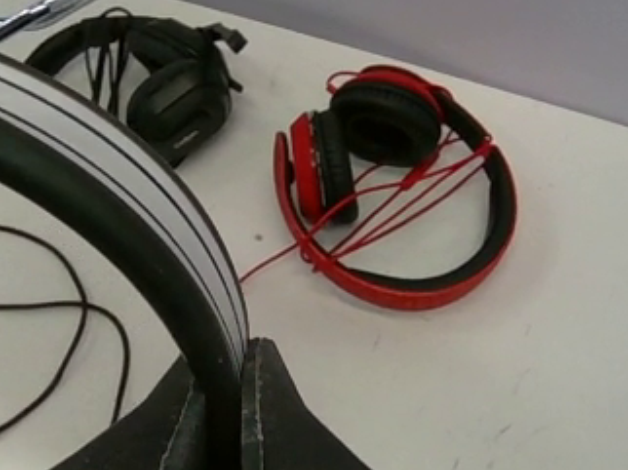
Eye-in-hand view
From the viewpoint of this photo, the headband at <92, 164> is 0.099 meters away.
The distance from the surface at <467, 316> to the headband at <92, 164> is 0.494 meters.
Out of the surface at <217, 332> and the surface at <209, 94>, the one further from the camera is the surface at <209, 94>.
